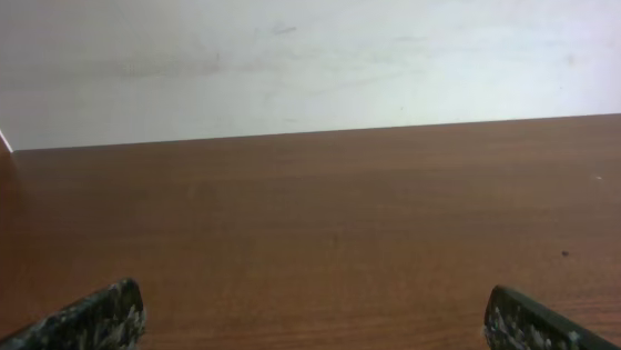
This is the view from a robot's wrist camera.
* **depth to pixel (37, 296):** 0.346 m
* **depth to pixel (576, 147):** 0.504 m
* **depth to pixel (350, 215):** 0.414 m
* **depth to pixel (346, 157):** 0.535 m
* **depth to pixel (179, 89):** 0.602 m
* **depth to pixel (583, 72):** 0.565 m
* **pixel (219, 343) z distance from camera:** 0.284 m
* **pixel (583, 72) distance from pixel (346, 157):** 0.415 m
